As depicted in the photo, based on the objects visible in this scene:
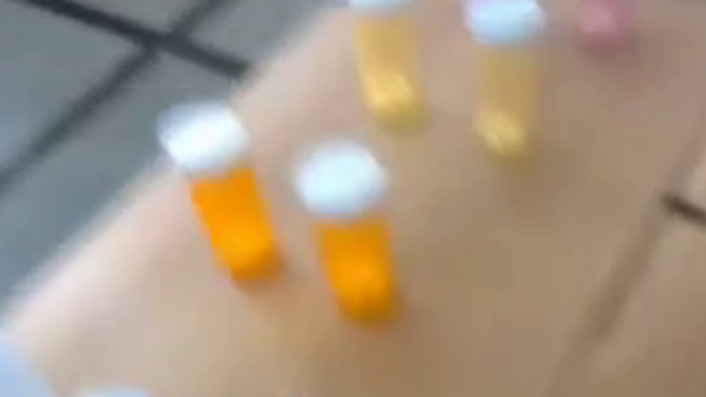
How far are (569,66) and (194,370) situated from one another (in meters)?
0.212

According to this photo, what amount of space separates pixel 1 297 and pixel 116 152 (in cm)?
44.0

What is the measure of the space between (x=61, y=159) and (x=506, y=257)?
184.0 centimetres

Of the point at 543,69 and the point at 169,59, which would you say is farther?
the point at 169,59

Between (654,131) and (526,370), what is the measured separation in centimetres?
12.8

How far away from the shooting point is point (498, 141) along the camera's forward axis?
0.336m

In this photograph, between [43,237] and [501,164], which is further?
[43,237]

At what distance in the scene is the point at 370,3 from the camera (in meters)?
0.324

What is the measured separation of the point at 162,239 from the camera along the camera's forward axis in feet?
1.094

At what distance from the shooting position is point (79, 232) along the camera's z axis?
5.932ft

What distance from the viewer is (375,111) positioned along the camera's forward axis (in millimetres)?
368

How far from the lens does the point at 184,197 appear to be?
0.349 metres

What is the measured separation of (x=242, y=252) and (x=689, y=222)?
30.5 cm

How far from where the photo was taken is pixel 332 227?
258 mm

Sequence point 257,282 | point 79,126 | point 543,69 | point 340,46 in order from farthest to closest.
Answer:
point 79,126 > point 340,46 > point 543,69 > point 257,282

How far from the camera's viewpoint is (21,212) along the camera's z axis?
1881 millimetres

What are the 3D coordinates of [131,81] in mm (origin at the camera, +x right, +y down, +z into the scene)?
(-548, -285, 2165)

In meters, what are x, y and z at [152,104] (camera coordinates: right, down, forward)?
(-0.482, -0.222, 2.088)

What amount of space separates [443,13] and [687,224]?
0.667ft

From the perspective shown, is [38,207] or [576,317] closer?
[576,317]

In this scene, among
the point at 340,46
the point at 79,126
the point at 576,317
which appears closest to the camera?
the point at 576,317

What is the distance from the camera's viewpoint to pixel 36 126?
2.084m

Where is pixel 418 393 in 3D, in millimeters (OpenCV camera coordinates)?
(22, 65, 267)
